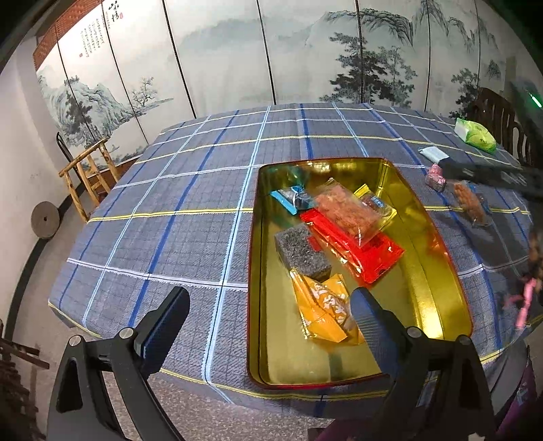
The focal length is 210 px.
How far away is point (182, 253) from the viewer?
9.64 inches

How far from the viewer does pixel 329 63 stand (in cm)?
80.4

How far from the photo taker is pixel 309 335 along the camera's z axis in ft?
0.529

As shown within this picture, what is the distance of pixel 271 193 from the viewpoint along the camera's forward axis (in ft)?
0.832

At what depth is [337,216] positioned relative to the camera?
209mm

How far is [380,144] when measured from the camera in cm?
35.9

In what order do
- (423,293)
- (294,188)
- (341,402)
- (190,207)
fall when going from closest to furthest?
(341,402), (423,293), (294,188), (190,207)

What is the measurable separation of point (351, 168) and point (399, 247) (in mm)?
121

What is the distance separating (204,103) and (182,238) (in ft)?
3.709

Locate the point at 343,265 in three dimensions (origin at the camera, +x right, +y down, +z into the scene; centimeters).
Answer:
(7.6, 3.6, 20.5)

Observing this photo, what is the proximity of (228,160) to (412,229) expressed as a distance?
329mm

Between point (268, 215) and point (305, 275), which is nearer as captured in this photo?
point (305, 275)

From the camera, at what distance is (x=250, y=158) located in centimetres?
37.1

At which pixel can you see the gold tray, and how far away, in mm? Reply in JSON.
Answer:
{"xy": [438, 244], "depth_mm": 149}

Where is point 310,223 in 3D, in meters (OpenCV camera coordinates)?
(0.045, -0.009, 0.237)

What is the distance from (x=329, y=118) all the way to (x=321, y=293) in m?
0.484

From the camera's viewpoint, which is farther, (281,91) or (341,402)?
(281,91)

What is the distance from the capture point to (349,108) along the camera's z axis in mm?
527
